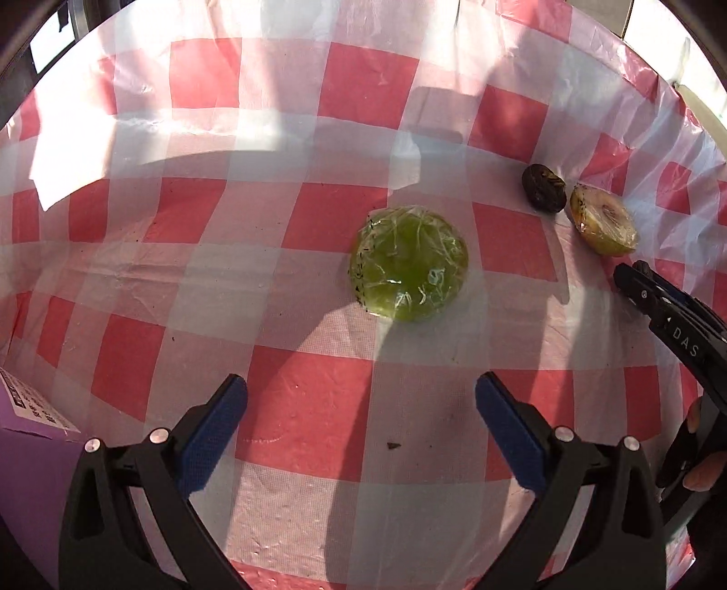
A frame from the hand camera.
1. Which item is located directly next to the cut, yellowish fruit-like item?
A small, dark, rounded item.
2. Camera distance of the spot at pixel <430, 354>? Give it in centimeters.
Roughly 10.3 cm.
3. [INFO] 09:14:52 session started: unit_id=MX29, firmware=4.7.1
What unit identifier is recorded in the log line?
MX29
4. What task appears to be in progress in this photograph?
A gripper appears to be approaching a round green item, possibly in order to pick it up.
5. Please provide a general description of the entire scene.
A round green item in clear plastic rests on a red-and-white checked covering, with a dark rounded item and a cut yellowish-green item further to the right. Two black gripper fingers with dark blue pads extend into the foreground, and part of another black device held by a hand is visible at the right edge. A purple box is partly visible at the lower left, and sunlight and shadows fall across the surface.
